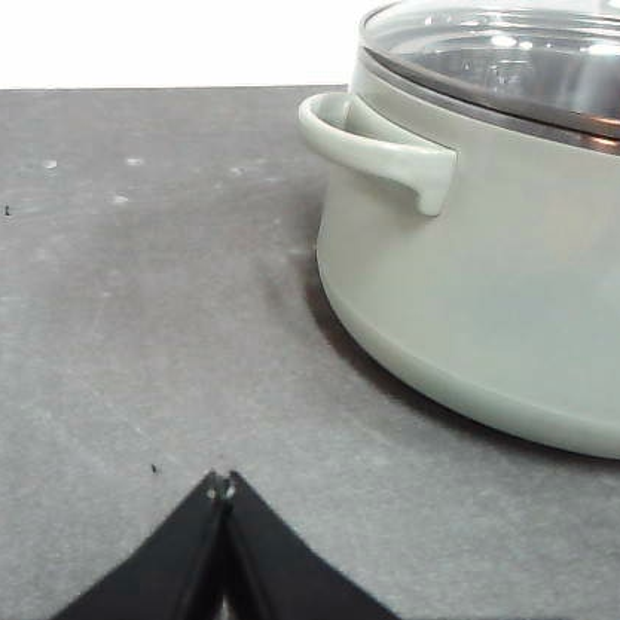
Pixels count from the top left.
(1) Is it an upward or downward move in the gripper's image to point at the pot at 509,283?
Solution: up
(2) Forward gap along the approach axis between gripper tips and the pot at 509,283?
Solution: 11.8 centimetres
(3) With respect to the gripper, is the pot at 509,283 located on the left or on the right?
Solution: right
